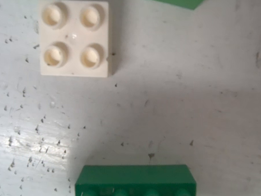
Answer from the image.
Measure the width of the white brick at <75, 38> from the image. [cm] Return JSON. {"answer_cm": 3.2}
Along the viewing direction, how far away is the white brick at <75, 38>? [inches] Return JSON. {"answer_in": 3.5}
